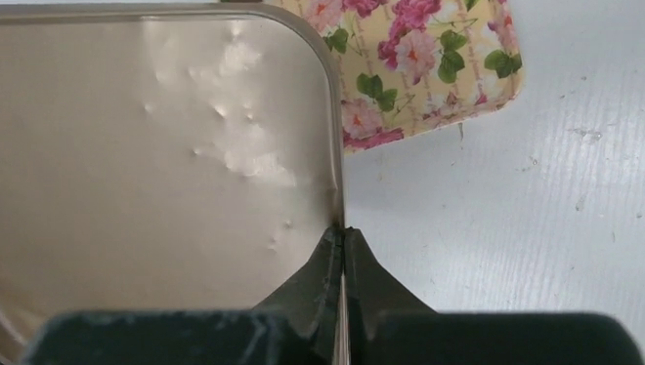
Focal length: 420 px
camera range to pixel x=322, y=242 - 12.6 centimetres
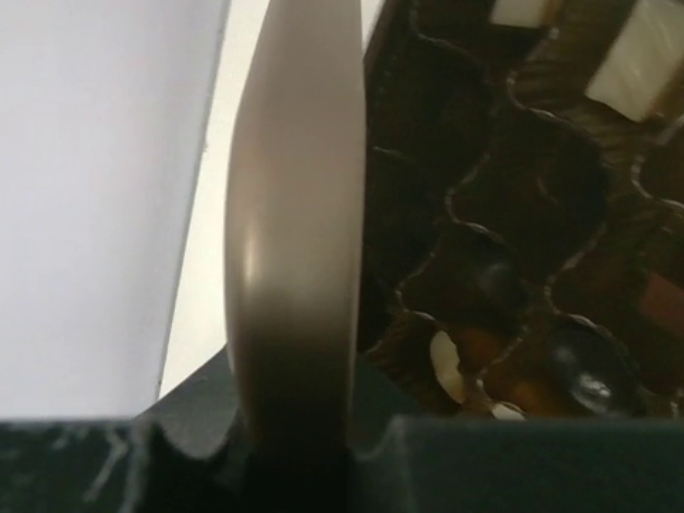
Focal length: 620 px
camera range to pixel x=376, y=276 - 23.7 centimetres
